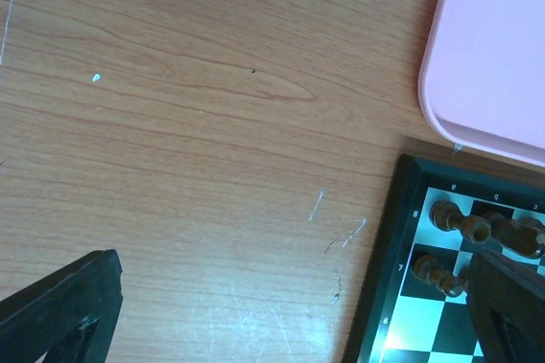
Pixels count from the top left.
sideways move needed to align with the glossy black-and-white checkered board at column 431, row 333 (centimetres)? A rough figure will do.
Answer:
8 centimetres right
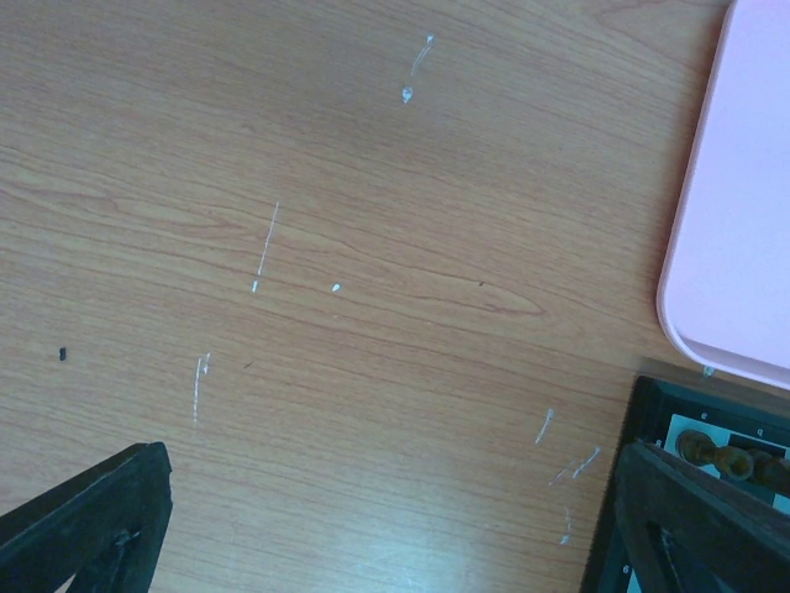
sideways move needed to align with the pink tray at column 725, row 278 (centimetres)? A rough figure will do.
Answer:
18 centimetres right
